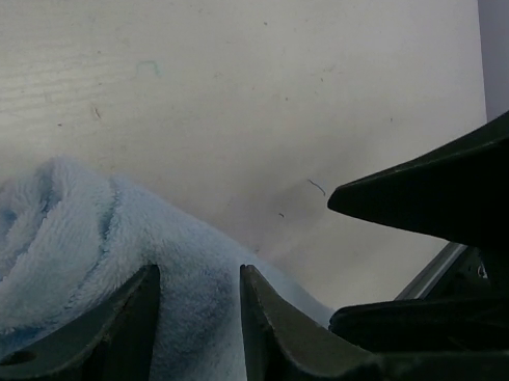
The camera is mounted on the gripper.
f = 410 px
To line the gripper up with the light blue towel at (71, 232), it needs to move 3.9 cm to the left.
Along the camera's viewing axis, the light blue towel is 12.8 cm out.
